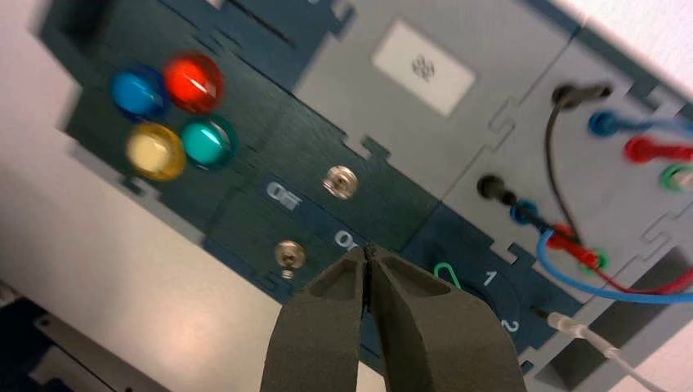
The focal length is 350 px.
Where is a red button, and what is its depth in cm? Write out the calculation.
Position in the image: (194, 77)
Edge pixels: (194, 54), (194, 113)
Apparent span = 113 - 54 = 59 px
True span ≈ 3.1 cm
Distance = focal length · true span / apparent span = 350 · 3.1 / 59 = 18.4 cm
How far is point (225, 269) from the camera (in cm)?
31.5
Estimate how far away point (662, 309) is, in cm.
18.9
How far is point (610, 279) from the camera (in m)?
0.186
